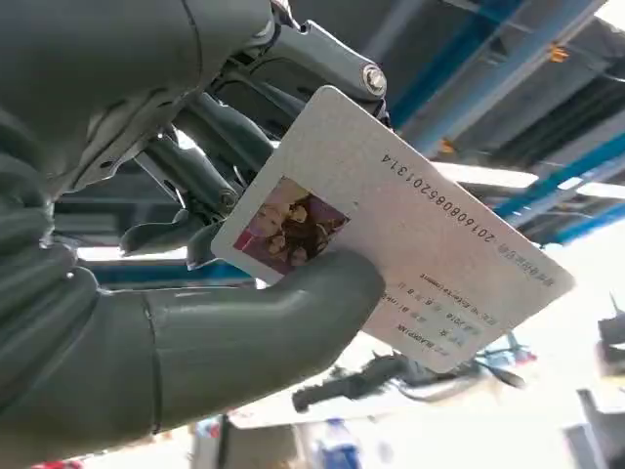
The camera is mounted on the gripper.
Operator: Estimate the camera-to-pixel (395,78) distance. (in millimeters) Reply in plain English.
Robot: The range from the camera to pixel (395,78) is 2582 mm.
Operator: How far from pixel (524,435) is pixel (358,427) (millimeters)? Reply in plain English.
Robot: The distance of pixel (358,427) from pixel (524,435) is about 440 mm.
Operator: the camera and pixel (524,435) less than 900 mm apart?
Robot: Yep.
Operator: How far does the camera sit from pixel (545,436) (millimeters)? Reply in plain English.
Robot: Looking through the camera, pixel (545,436) is about 463 mm away.
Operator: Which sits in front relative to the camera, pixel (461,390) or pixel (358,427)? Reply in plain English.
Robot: Weighing pixel (461,390) against pixel (358,427) for camera distance, the nearer is pixel (461,390).
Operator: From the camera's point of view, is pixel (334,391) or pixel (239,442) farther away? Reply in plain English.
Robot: When pixel (239,442) and pixel (334,391) are compared by camera distance, the farther is pixel (239,442).
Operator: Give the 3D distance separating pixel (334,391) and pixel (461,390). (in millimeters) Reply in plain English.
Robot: The straight-line distance between pixel (334,391) and pixel (461,390) is 264 mm.
